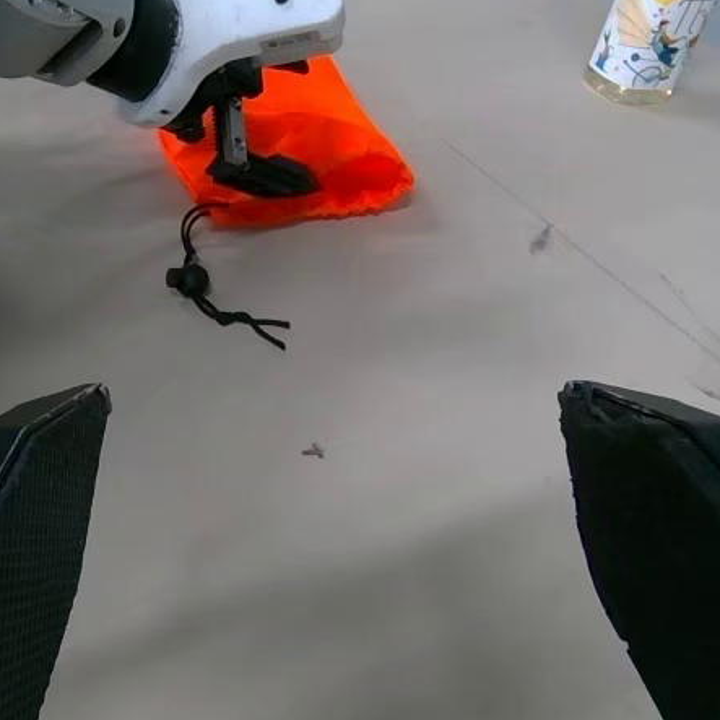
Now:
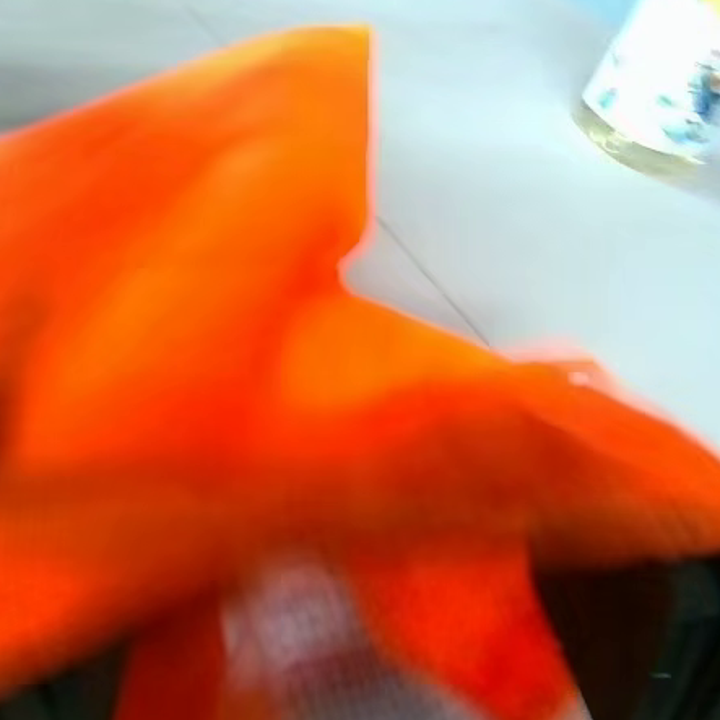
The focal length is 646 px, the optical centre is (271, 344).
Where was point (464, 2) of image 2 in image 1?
[503, 3]
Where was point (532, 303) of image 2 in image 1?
[547, 183]
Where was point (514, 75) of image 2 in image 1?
[540, 53]
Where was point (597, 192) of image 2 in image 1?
[594, 121]
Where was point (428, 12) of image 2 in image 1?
[477, 16]
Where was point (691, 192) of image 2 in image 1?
[664, 113]
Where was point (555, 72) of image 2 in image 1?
[571, 45]
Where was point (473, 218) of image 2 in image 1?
[512, 144]
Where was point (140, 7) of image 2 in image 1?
hidden
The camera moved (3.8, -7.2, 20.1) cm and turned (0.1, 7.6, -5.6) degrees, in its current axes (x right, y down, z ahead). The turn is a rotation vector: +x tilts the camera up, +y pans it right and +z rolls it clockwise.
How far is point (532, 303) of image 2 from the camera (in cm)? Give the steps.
Match in image 1: (547, 183)
Lens distortion: small
Without the rotation = (547, 183) rotated by (-0.1, -7.6, 5.6) degrees = (464, 214)
Parallax in y = 214 - 303 = -89 px
Pixels from centre = 214 - 344 = -130 px
Depth = (focal length · move down - pixels from centre · move ahead) / parallax = (646 · (-7.2) - (-130) · 20.1) / (-89) = (-4651.2 - (-2613)) / (-89) = -2038.2 / (-89) = 22.9 cm
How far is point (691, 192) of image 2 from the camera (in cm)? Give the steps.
Match in image 1: (664, 113)
Lens distortion: small
Without the rotation = (664, 113) rotated by (-0.1, -7.6, 5.6) degrees = (573, 163)
Parallax in x = 573 - 691 = -118 px
Pixels from centre = 573 - 271 = 302 px
Depth = (focal length · move right - pixels from centre · move ahead) / parallax = (646 · 3.8 - 302 · 20.1) / (-118) = (2454.8 - 6070.2) / (-118) = -3615.4 / (-118) = 30.6 cm
